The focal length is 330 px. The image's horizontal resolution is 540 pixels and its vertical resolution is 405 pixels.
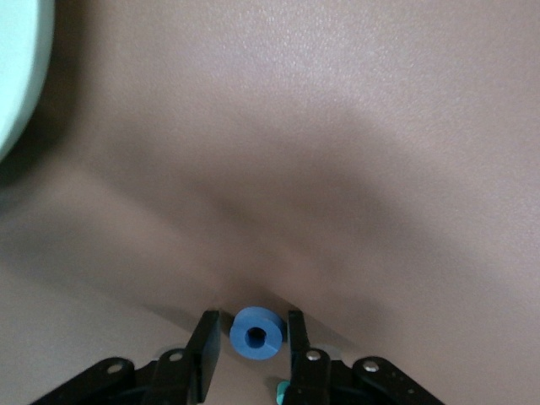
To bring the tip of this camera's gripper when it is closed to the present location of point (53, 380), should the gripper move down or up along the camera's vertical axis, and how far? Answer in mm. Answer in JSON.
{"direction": "down", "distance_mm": 33}

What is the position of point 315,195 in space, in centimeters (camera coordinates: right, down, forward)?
(1.8, -0.5, 13.7)

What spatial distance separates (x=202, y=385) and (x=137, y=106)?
0.369 ft

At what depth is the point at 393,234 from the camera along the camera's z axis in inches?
5.49

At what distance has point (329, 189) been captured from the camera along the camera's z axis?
0.445 feet

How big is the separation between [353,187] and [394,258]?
0.122ft

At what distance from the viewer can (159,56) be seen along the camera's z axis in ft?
0.409

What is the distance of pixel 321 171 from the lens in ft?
0.439

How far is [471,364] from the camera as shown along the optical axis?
0.510ft

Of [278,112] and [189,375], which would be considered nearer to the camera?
[189,375]

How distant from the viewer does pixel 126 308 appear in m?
0.160

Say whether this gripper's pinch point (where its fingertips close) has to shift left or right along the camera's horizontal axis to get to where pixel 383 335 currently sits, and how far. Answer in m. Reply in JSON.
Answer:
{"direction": "right", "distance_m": 0.063}

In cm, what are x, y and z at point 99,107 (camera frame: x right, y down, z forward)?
(-7.0, -4.0, 13.1)

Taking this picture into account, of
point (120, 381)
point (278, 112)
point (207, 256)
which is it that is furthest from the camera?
point (207, 256)

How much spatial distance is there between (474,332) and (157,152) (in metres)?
0.164

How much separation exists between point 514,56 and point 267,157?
0.097m

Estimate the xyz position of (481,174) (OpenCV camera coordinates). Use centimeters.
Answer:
(8.3, -1.3, 12.9)

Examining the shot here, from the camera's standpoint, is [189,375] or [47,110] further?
[47,110]

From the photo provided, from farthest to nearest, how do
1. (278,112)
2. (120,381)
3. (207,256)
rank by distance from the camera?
(207,256) → (278,112) → (120,381)

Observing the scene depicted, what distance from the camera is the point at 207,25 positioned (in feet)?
0.396

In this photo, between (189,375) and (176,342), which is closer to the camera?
(189,375)

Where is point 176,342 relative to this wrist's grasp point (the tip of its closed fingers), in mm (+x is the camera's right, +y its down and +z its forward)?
(-38, 7, 0)

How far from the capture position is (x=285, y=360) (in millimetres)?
163

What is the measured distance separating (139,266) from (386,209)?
0.376 ft

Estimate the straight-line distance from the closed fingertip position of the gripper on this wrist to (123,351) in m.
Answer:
0.068

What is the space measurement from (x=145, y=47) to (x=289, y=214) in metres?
0.087

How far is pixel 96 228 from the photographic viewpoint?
0.487 ft
